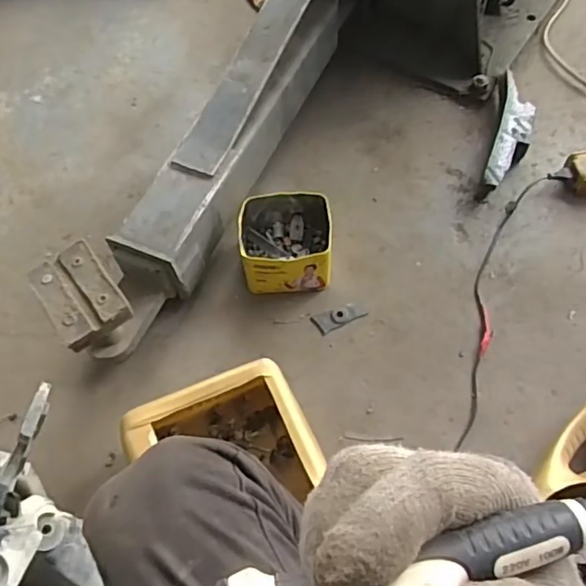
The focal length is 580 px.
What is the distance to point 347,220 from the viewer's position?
0.969 m

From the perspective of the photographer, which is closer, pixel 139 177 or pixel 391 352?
pixel 391 352

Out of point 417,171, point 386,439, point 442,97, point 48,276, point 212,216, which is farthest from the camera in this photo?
point 442,97

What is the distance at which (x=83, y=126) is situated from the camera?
107.6 cm

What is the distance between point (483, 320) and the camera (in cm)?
86.4

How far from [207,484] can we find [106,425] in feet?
1.558

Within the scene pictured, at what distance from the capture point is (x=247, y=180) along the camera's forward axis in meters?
0.952

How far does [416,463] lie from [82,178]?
0.955 meters

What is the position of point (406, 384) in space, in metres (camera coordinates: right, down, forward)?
(0.161, 0.129, 0.819)

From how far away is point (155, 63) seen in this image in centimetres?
117.2

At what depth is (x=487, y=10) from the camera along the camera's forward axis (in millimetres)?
1159

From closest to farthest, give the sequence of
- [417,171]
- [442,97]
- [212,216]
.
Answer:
[212,216] → [417,171] → [442,97]

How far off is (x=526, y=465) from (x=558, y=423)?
74mm

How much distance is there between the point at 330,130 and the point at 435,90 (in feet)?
0.771

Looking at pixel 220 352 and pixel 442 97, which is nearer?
pixel 220 352

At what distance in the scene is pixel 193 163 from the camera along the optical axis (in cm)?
85.9

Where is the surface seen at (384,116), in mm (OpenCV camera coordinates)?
(171, -330, 1080)

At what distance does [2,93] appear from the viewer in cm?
113.3

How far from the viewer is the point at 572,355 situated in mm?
844

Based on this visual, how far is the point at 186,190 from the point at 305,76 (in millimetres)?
334

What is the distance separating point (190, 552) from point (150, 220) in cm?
56.9

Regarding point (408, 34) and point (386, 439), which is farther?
point (408, 34)

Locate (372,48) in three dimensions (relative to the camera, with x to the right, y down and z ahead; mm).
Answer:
(159, -489, 1154)
